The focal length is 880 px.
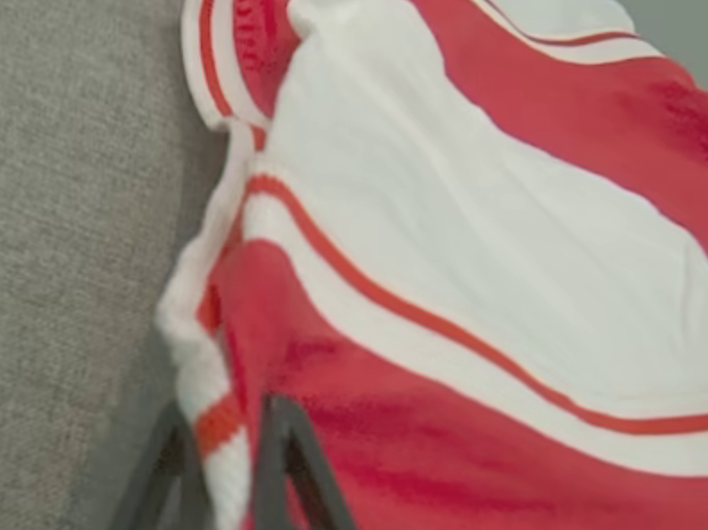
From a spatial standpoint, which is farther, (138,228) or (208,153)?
(208,153)

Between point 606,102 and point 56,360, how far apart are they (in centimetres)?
22.6

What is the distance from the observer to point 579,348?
194 mm

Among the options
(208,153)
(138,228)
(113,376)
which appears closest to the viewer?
(113,376)

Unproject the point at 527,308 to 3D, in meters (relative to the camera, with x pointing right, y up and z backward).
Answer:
(0.036, -0.010, -0.191)

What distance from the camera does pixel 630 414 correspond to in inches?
7.55

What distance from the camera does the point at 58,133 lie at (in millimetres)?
174

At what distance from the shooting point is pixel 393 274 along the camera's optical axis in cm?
17.3

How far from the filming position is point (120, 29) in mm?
204

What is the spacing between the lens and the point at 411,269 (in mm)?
177

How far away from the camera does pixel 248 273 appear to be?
14.3 cm

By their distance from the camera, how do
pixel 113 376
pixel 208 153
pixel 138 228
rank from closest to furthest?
pixel 113 376
pixel 138 228
pixel 208 153

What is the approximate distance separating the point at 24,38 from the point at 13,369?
8.2 centimetres

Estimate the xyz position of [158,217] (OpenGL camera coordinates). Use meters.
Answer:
(-0.039, 0.010, -0.174)

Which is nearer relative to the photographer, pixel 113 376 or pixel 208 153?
pixel 113 376

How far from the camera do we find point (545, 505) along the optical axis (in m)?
0.169

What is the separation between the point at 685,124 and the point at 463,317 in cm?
19.2

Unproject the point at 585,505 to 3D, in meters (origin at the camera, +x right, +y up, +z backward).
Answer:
(0.044, -0.046, -0.172)

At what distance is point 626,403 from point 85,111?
129mm

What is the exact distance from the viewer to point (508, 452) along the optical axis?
0.163m

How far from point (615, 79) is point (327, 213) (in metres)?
0.184

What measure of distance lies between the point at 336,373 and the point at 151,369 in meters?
0.033
